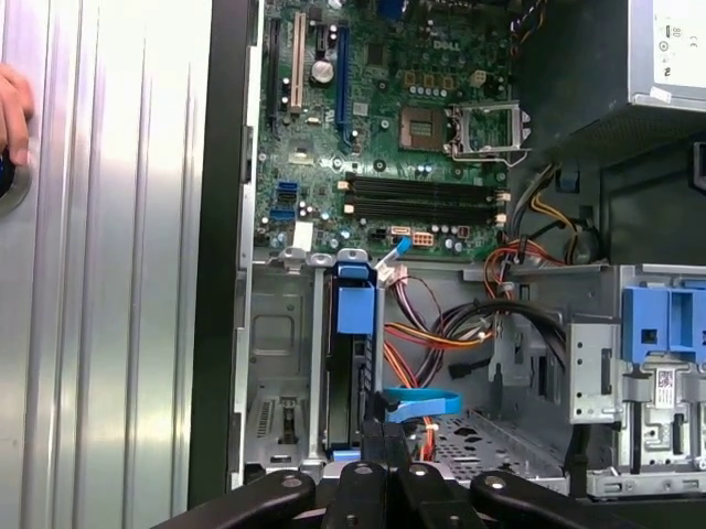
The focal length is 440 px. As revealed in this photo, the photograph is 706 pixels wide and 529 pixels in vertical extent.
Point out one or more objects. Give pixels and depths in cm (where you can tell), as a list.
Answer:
- disk (346, 375): 25.1 cm
- blue data cable (425, 402)

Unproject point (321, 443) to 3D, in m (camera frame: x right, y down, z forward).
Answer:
(-0.018, 0.100, 0.250)

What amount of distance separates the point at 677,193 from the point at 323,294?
30.7cm

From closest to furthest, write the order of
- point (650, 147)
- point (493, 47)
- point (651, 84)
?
point (651, 84), point (650, 147), point (493, 47)

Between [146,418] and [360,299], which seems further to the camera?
[146,418]

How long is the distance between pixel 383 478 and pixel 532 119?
0.377 meters

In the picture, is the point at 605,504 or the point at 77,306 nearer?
the point at 605,504

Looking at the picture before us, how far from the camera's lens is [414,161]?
0.406m

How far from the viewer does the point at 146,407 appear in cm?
37.9

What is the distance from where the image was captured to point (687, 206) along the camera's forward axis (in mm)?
341

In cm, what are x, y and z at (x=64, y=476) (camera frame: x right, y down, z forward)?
(-24.5, 17.5, 36.7)

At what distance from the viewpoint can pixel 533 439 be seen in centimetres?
35.5

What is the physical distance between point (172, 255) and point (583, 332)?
329 millimetres

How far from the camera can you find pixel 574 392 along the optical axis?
26.3 centimetres

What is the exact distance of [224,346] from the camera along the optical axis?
0.728 feet

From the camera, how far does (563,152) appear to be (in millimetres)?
378

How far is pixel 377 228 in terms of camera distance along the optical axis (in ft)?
1.267

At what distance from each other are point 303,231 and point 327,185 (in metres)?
0.078
